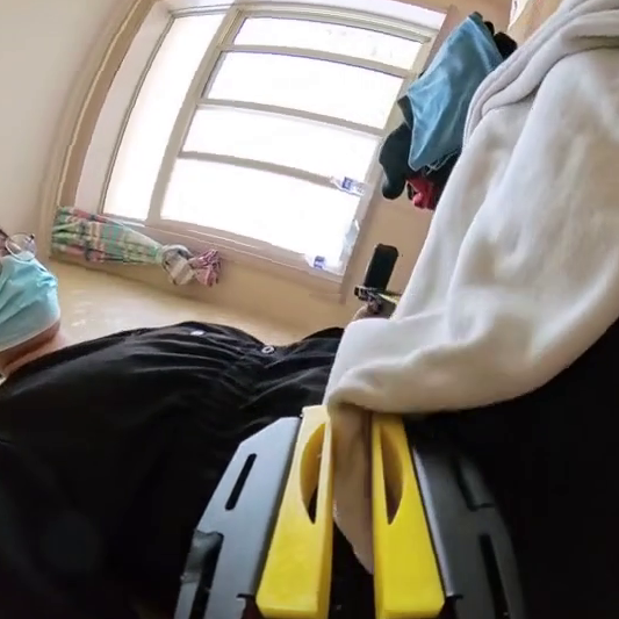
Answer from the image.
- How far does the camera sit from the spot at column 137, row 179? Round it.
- 2.7 m
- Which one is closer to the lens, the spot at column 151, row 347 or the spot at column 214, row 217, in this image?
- the spot at column 151, row 347
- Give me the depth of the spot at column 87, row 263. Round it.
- 2.5 m
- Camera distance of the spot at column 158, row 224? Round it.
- 2.6 m
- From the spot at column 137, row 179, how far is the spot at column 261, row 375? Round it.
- 3.0 m
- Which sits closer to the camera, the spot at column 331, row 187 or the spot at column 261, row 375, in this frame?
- the spot at column 261, row 375
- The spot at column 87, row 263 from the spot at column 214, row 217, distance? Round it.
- 1.2 m
